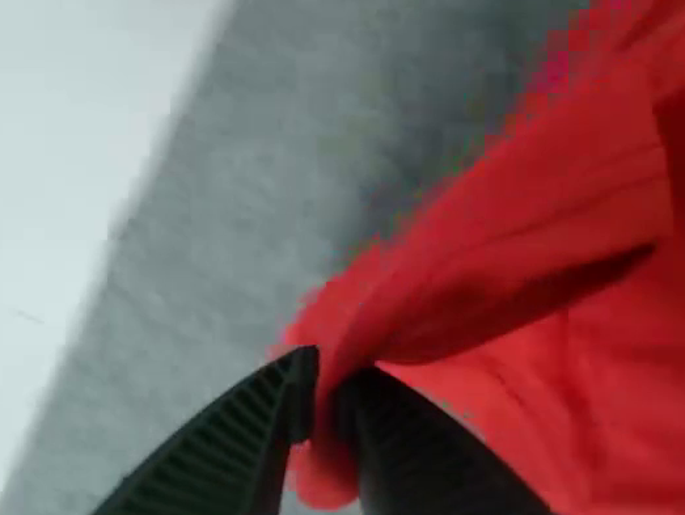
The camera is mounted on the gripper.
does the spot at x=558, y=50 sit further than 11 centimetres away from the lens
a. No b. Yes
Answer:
b.
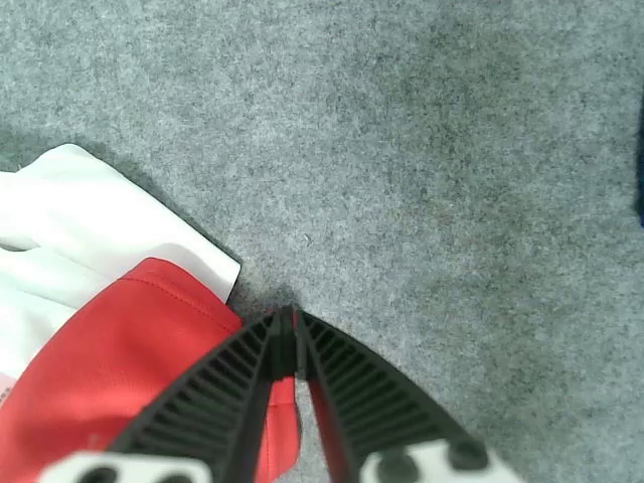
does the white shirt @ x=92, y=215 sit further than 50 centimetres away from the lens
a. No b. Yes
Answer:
a.
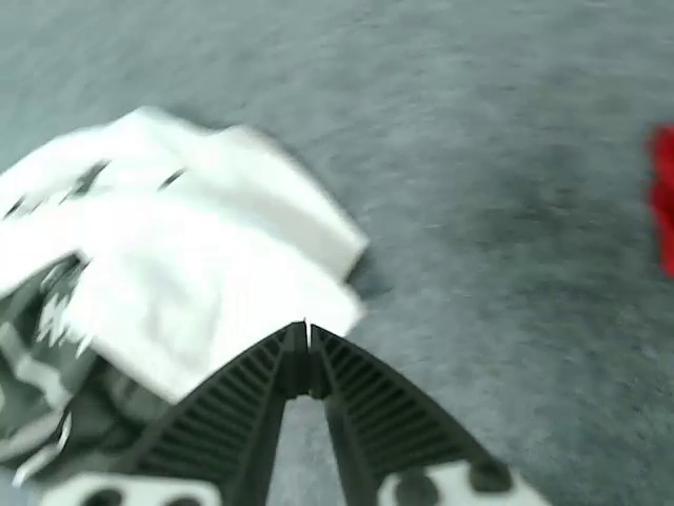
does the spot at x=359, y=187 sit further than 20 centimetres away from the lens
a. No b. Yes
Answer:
b.
